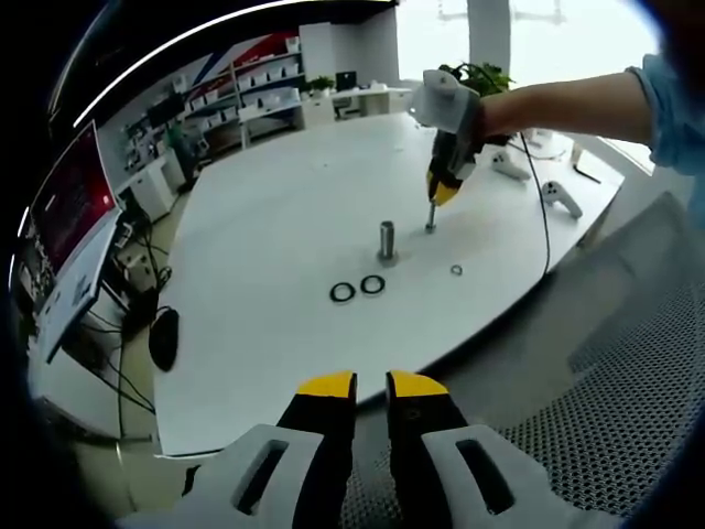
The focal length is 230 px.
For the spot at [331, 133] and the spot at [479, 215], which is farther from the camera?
The spot at [331, 133].
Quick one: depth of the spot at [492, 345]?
9.9 inches.
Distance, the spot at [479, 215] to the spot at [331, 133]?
30.4 inches.
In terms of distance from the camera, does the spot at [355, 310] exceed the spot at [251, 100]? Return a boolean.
False
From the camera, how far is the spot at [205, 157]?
141.0 inches.
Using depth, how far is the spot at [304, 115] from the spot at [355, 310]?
117.7 inches.
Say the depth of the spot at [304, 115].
94.7 inches.
